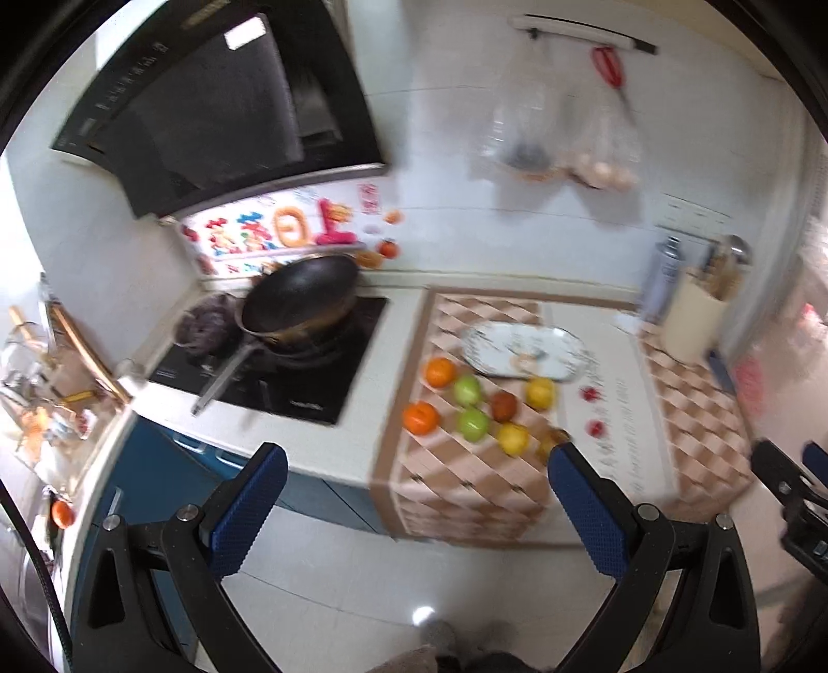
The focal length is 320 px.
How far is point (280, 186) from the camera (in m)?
0.622
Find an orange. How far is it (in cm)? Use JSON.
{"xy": [441, 370], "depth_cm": 60.6}
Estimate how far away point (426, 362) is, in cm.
68.1
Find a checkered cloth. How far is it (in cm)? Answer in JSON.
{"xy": [455, 489], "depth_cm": 48.3}
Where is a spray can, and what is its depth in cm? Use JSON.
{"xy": [662, 279], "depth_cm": 61.2}
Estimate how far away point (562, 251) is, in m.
0.726
